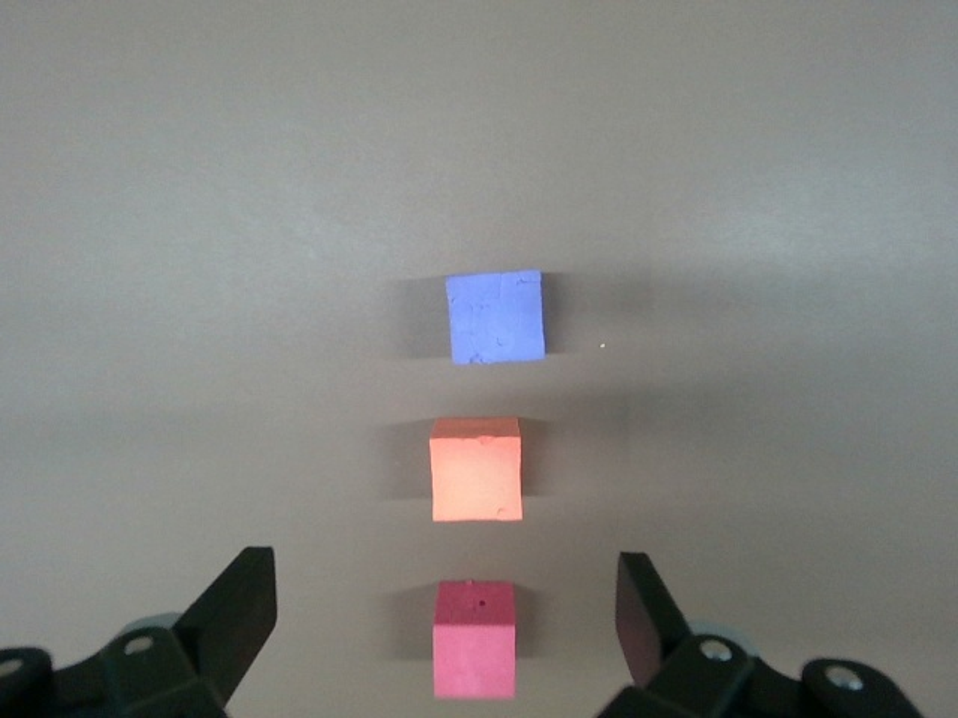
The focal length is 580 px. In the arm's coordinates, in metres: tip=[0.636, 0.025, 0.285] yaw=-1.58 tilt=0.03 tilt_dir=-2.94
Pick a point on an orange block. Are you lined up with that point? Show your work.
Orange block: at (476, 452)
Going straight down, the gripper lands at: (468, 401)
Offset right in the picture ~ 0.006 m
Offset up in the picture ~ -0.025 m
Picture right, in the arm's axes = (cos(yaw), sin(yaw)) = (cos(-1.58), sin(-1.58)) = (-0.009, -1.000)
Picture up, in the arm's axes = (-sin(yaw), cos(yaw)) = (1.000, -0.009)
Move = offset right * picture right + offset up * picture up = 0.006 * (-0.009, -1.000) + (-0.025) * (1.000, -0.009) = (-0.025, -0.006) m
New position = tip + move = (0.636, 0.025) + (-0.025, -0.006) = (0.611, 0.019) m
Length of the move = sqrt((-0.025)**2 + (-0.006)**2) = 0.026 m
Lined up (within 0.02 m)? 0.026 >= 0.02, so no
